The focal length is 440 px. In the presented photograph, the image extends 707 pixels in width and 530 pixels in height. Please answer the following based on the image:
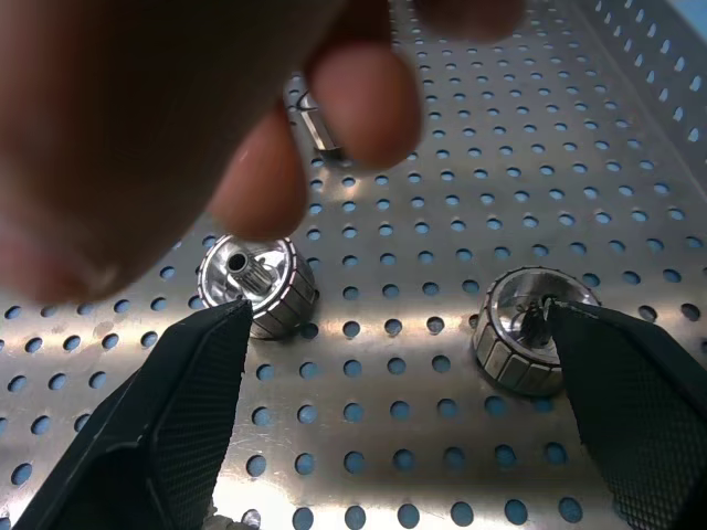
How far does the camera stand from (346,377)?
0.156m

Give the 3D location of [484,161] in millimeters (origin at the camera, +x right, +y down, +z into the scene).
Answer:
(66, -51, 215)

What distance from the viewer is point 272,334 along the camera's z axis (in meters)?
0.159

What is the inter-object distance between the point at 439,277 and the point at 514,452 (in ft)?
0.227

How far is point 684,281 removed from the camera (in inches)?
6.68

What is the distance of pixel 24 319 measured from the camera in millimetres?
174

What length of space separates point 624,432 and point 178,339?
7.7 centimetres

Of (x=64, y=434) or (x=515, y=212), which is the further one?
(x=515, y=212)

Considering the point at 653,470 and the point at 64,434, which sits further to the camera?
the point at 64,434

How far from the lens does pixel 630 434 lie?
7.2 cm

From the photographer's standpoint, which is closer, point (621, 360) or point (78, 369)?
point (621, 360)

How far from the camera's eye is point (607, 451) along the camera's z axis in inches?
3.07

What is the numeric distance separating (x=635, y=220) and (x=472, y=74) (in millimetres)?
127

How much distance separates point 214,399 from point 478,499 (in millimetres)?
97

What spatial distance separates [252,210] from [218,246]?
0.105 metres

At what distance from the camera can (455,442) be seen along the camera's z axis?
0.466 ft

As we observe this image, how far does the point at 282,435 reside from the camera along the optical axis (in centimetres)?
14.6

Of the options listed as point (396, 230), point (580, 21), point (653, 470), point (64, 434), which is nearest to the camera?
point (653, 470)

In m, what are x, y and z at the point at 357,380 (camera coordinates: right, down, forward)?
(0.003, 0.041, 0.155)

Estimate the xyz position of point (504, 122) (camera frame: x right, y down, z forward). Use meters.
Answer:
(0.082, -0.076, 0.231)

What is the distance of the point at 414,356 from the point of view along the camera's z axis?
0.159 meters

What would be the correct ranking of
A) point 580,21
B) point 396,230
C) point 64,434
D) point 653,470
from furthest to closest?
point 580,21 → point 396,230 → point 64,434 → point 653,470
